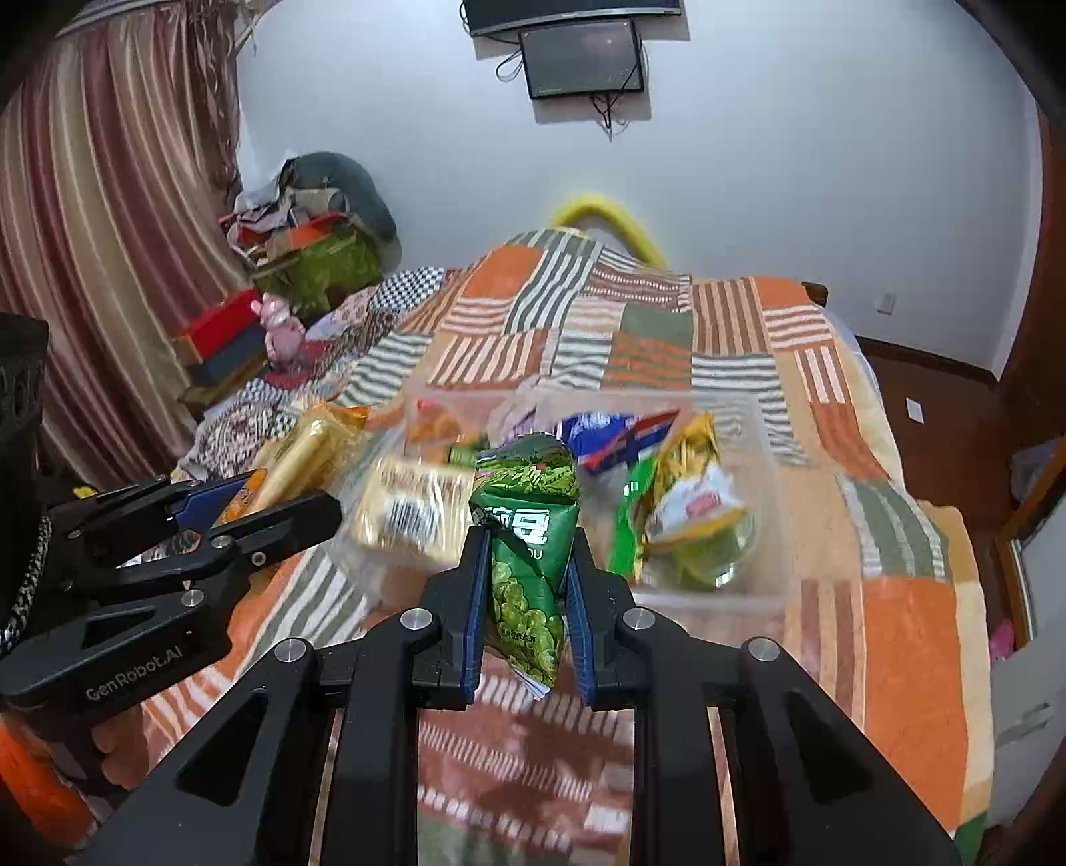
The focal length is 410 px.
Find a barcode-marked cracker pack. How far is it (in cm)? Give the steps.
Location: (414, 505)
Opposite edges: (396, 563), (426, 462)
Span in pixels = sqrt((426 - 396)**2 + (563 - 462)**2) = 105 px
True span ~ 5.7 cm
Depth = focal length * true span / span in pixels = 410 * 5.7 / 105 = 22.3 cm
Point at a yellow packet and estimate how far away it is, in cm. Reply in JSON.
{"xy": [693, 493], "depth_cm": 19.0}
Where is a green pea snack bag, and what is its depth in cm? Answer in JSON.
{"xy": [529, 533], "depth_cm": 9.7}
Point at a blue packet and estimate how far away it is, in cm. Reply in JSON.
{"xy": [613, 433], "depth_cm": 23.8}
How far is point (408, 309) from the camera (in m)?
1.019
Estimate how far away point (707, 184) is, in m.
1.120
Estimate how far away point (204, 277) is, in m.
1.280
